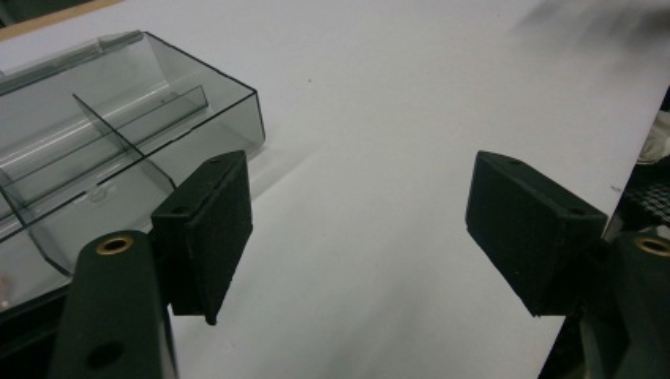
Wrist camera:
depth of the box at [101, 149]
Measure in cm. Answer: Approx. 22.2 cm
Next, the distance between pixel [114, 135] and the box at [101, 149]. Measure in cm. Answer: Approx. 3.0 cm
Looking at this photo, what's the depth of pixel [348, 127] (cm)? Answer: Approx. 23.9 cm
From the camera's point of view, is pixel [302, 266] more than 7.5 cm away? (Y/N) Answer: Y
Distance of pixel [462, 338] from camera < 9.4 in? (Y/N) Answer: Y
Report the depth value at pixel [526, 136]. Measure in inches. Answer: Approx. 8.8 in
